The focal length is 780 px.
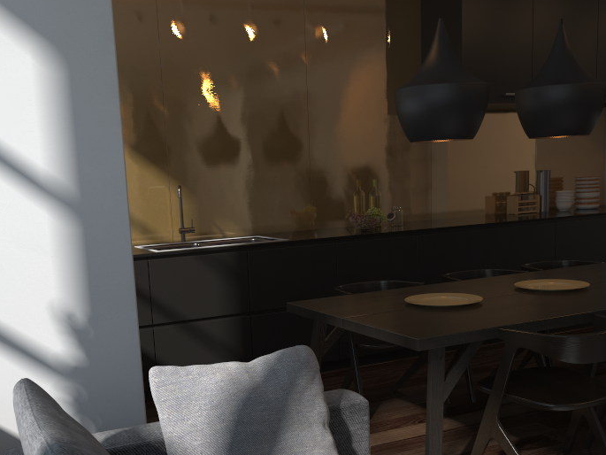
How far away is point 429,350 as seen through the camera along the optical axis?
9.93ft

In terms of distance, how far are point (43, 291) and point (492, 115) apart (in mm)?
5017

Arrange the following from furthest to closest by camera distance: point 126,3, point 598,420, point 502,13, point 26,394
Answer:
point 502,13, point 126,3, point 598,420, point 26,394

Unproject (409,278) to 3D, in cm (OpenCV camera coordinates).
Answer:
(72, 35, 538)

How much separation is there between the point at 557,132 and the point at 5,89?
2.58 m

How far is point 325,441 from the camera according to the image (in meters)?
1.99

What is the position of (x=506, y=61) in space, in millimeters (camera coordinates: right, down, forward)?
(1473, -1188, 5961)

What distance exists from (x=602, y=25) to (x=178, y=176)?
352 centimetres

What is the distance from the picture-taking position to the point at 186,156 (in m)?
5.34

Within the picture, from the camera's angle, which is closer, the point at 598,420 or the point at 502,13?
the point at 598,420

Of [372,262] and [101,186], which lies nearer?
[101,186]

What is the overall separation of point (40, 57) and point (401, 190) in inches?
168

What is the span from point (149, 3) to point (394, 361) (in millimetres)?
2841

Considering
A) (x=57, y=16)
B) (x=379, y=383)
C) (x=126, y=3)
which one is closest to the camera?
(x=57, y=16)

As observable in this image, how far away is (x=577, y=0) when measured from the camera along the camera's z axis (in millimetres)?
6245

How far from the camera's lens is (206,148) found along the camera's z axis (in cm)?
540

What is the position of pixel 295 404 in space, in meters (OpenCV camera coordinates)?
(-0.02, 0.46, 1.99)

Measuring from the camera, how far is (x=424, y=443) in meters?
3.68

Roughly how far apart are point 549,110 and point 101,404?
8.26 feet

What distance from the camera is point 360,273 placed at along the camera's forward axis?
5.19 metres

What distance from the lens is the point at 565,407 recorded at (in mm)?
2953

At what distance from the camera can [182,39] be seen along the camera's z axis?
17.4 feet

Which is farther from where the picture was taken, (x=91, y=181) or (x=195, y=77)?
(x=195, y=77)
